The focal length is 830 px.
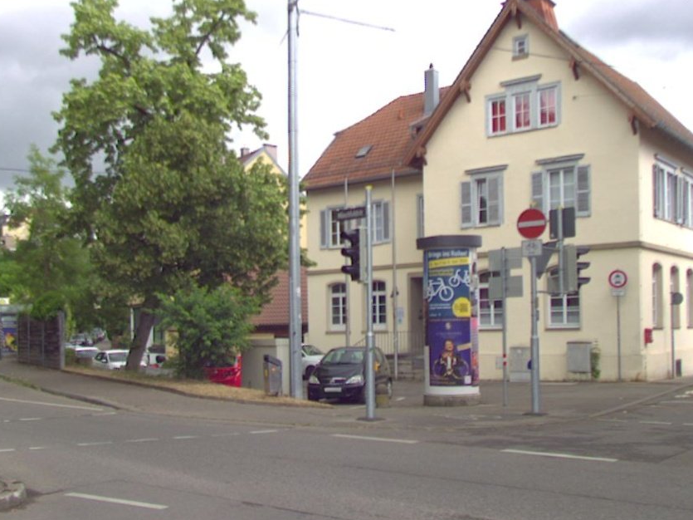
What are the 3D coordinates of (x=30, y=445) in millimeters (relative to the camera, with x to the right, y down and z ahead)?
(-4526, 2571, 11390)

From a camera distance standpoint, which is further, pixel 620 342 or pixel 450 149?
pixel 450 149

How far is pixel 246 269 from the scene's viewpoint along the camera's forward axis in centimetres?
2164

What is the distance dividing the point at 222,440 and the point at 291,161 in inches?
390

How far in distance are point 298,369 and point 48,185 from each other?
1716cm

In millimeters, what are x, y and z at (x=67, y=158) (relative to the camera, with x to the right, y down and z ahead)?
(-8781, -3121, 25757)

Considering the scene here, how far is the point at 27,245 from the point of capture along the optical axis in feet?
108

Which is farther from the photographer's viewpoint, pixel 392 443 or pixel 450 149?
pixel 450 149

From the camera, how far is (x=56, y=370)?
1130 inches

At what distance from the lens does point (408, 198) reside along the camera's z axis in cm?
3560

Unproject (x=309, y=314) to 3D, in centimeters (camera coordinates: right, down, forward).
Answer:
(-200, 285, 4413)

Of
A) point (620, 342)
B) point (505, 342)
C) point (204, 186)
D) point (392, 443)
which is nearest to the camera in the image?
point (392, 443)

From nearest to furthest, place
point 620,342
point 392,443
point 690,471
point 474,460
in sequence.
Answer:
point 690,471 → point 474,460 → point 392,443 → point 620,342

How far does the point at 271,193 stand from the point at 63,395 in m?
11.6

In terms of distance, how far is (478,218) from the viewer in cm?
3110

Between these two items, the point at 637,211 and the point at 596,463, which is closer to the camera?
the point at 596,463

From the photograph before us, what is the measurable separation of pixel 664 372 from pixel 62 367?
20.8 m

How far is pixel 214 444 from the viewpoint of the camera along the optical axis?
38.2 ft

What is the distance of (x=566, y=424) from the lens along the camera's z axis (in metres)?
14.9

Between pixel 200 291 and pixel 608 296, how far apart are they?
14491mm

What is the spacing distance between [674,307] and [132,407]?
22.0 m

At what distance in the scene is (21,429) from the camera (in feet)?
44.6

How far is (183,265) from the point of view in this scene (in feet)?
74.6
